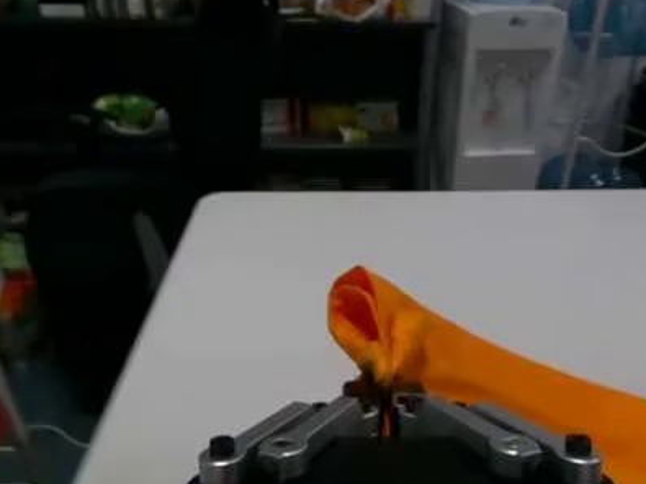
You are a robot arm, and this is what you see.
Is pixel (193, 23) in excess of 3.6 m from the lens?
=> No.
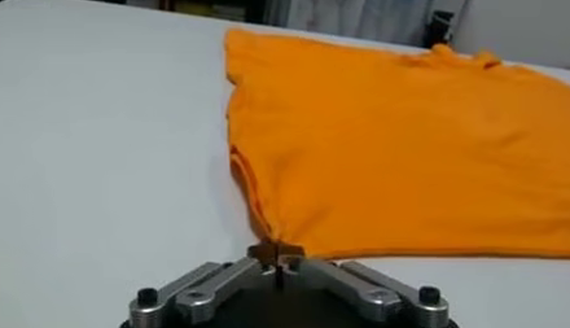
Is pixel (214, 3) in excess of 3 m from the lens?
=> No.
